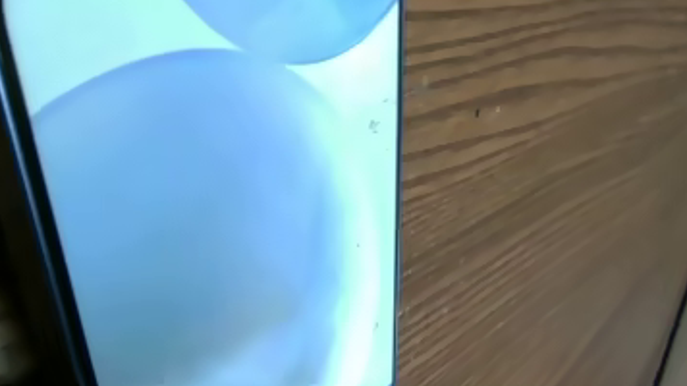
Q: Depth reading at the point at (410,273)? I need it in centimeters.
A: By my estimate, the point at (410,273) is 15.3 centimeters from the camera.
Q: depth from camera for the point at (444,267)
I need it in centimeters.
A: The range from the camera to the point at (444,267) is 16.7 centimeters.
Q: what is distance of the point at (265,82) to the camera
I need it in centimeters.
A: The point at (265,82) appears at a camera distance of 9.0 centimeters.
Q: the point at (39,226) further than 20 centimeters from cam
A: Nope
